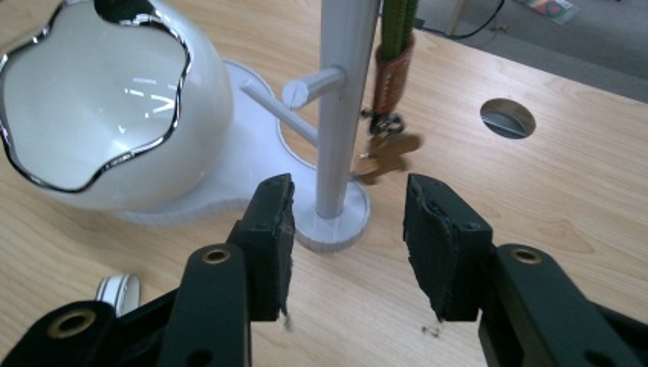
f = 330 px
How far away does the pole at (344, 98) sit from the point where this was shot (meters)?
About 0.137 meters
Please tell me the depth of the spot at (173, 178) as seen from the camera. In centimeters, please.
About 18.6 centimeters
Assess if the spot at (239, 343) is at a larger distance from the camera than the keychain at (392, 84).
No
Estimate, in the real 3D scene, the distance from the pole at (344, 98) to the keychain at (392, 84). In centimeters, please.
About 2.0 centimeters
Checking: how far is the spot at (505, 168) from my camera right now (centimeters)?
About 27.2 centimeters
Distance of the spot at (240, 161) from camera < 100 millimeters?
No
